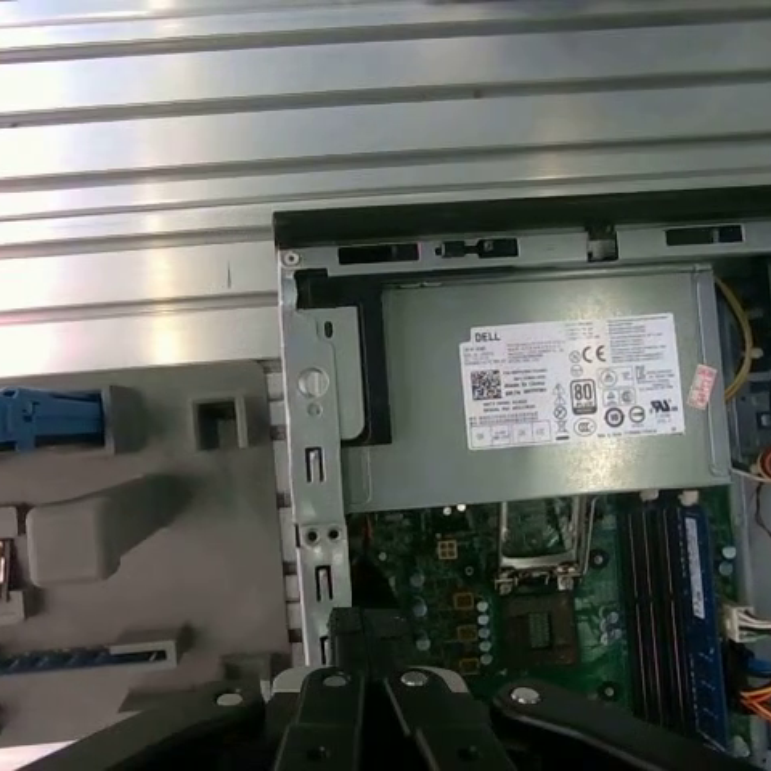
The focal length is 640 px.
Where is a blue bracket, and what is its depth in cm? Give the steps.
Position in the image: (24, 418)
Endpoints: (31, 391), (31, 448)
Span in pixels = 448 − 391 = 57 px
Actual span ≈ 2.3 cm
Distance from the camera = focal length × actual span ÷ span in pixels = 640 × 2.3 ÷ 57 = 25.8 cm
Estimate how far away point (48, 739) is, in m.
0.361
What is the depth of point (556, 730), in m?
0.104
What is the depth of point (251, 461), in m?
0.371
